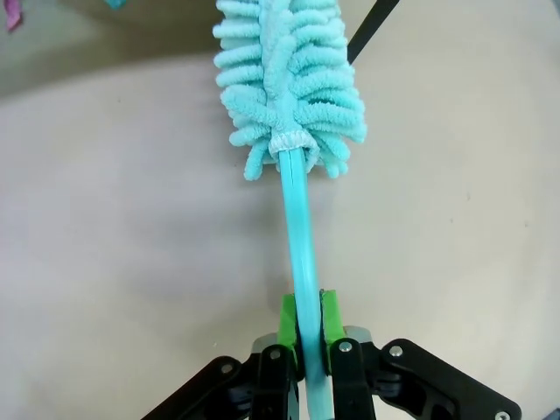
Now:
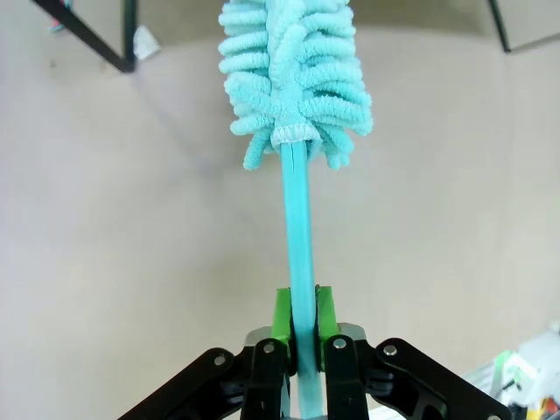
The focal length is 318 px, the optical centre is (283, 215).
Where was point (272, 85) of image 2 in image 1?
moved
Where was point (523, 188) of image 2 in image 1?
[359, 294]
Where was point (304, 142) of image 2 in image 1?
moved
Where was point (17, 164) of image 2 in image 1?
out of view
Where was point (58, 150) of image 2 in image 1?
out of view
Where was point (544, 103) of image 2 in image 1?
[435, 149]
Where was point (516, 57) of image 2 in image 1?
[377, 72]
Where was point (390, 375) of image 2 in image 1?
on the gripper
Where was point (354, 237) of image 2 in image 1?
[46, 320]
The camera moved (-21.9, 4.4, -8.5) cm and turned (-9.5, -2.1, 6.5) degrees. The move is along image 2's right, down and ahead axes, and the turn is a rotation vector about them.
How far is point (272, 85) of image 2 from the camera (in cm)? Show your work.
In image 1: it moved, so can't triangulate
Depth by eye: about 11.0 cm
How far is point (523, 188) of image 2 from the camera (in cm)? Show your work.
In image 1: (359, 294)
Lens distortion: too large to triangulate
Depth by eye: about 29.8 cm
